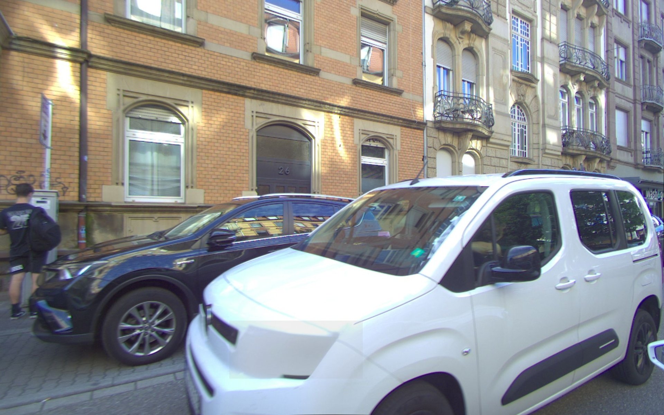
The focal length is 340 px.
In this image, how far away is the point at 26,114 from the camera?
5.71 meters

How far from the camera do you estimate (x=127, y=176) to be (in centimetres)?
704

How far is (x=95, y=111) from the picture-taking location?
6299 mm

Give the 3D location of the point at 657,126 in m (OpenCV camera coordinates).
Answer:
(20.21, -5.03, 21.30)

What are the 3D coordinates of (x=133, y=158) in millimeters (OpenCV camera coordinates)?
(-4227, -1050, 7168)

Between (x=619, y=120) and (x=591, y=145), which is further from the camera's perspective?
(x=619, y=120)

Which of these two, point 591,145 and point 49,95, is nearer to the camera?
point 49,95

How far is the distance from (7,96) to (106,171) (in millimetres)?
1741

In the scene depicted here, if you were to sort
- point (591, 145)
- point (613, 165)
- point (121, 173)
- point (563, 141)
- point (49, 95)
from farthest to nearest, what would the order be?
point (613, 165) > point (591, 145) > point (563, 141) > point (121, 173) > point (49, 95)

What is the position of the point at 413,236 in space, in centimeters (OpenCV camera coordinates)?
(81, 26, 352)

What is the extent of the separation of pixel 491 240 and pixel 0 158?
24.0 ft

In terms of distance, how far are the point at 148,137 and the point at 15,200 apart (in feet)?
8.79

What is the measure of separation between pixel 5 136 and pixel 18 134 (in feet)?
0.55

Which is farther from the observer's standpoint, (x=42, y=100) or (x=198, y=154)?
(x=198, y=154)

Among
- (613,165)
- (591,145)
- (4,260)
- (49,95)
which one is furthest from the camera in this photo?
(613,165)

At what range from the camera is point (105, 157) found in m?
6.39

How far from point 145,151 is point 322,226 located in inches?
232

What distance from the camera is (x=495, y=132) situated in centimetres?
1258

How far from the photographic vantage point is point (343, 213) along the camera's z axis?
326 centimetres

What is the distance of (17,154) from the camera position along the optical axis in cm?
565

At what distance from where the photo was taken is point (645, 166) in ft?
65.6

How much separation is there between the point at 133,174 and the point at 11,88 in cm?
224

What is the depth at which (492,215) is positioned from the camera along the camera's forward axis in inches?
87.1
